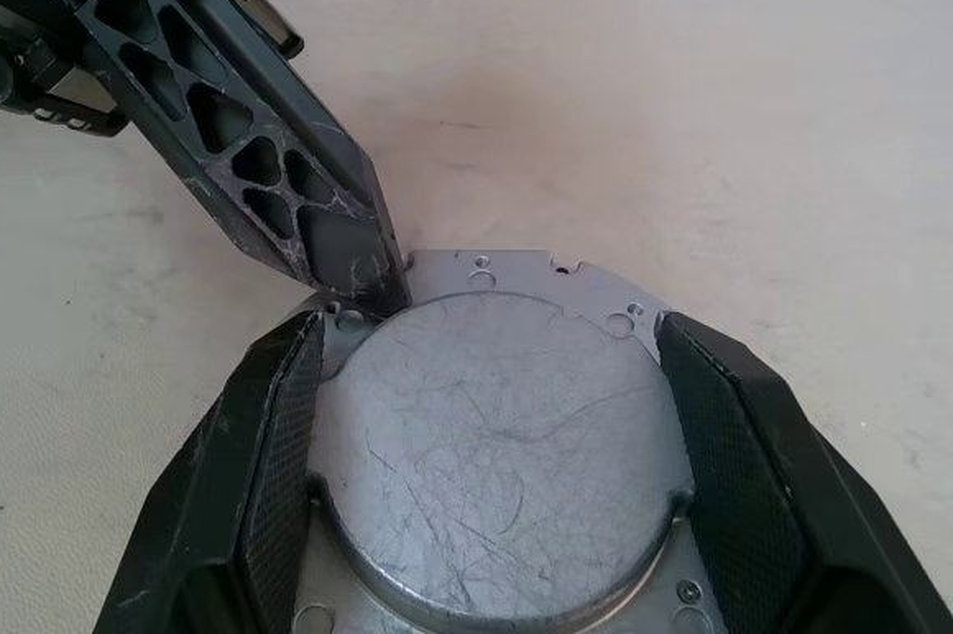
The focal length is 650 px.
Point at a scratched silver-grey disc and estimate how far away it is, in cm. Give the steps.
Location: (498, 454)
Opposite edges: (333, 501), (675, 420)
Size in pixels = sqrt((675 - 333)^2 + (501 - 420)^2) = 351 px
Real size ≈ 4.9 cm
Depth = focal length * real size / size in pixels = 650 * 4.9 / 351 = 9.1 cm
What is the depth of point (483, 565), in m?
0.080
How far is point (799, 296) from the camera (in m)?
0.142
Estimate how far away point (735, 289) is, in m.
0.143
